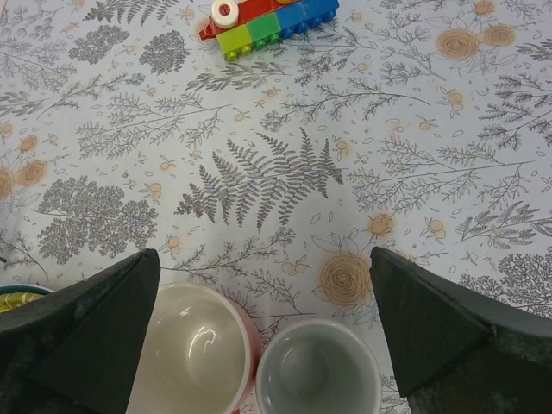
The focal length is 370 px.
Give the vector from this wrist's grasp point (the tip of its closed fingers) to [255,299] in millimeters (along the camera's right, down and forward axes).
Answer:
(-12, 57, 159)

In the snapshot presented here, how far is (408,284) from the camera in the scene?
0.11 m

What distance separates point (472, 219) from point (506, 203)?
0.03m

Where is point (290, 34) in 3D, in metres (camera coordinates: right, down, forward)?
(0.015, -0.182, 0.394)

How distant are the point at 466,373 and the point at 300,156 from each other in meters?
0.28

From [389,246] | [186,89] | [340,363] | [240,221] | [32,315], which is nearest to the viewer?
[32,315]

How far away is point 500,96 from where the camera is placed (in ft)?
1.15

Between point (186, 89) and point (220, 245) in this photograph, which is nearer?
point (220, 245)

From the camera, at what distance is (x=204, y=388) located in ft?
0.94

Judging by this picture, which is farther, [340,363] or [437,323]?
[340,363]

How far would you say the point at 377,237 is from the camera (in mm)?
316

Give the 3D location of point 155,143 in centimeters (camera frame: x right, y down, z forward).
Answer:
(-12.2, -6.4, 37.5)

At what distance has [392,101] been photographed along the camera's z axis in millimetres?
362

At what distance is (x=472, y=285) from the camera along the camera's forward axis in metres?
0.29

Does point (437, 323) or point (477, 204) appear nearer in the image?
point (437, 323)

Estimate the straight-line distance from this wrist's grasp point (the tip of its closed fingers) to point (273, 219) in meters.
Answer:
0.18

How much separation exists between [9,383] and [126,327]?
5.1 cm

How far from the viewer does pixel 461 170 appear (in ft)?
1.08

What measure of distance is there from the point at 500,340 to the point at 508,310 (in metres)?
0.02

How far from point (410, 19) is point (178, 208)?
0.31 metres

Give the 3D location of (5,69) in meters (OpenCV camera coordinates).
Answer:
(-0.327, -0.167, 0.439)

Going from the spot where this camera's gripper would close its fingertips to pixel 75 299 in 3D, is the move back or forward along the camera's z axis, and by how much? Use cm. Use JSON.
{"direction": "back", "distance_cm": 6.0}

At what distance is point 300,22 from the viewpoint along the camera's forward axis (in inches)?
14.88

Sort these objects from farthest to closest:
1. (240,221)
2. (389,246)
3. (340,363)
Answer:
(240,221)
(389,246)
(340,363)

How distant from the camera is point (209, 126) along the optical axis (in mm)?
375

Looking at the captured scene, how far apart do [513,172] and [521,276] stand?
0.297 ft

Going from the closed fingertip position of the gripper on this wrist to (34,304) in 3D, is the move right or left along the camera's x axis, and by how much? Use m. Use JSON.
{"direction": "left", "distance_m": 0.054}
